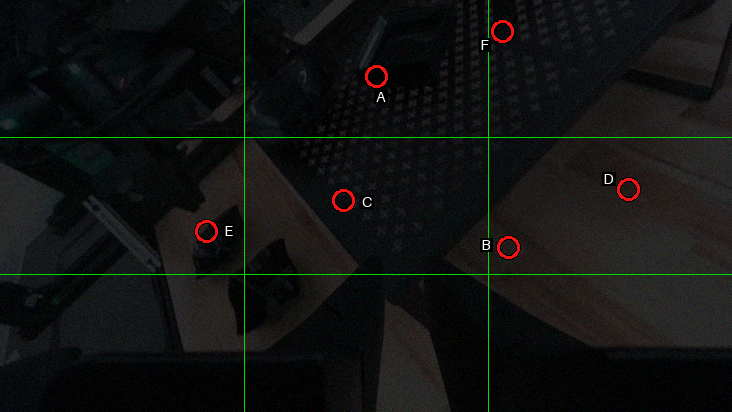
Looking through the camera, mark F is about twenty-six centimetres away.
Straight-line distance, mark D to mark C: twenty-five centimetres.
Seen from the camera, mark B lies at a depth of thirty-four centimetres.
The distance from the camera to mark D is thirty-one centimetres.
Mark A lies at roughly twenty-six centimetres from the camera.
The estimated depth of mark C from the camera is twenty-four centimetres.
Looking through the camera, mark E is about fifty-two centimetres away.
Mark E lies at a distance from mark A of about thirty-seven centimetres.
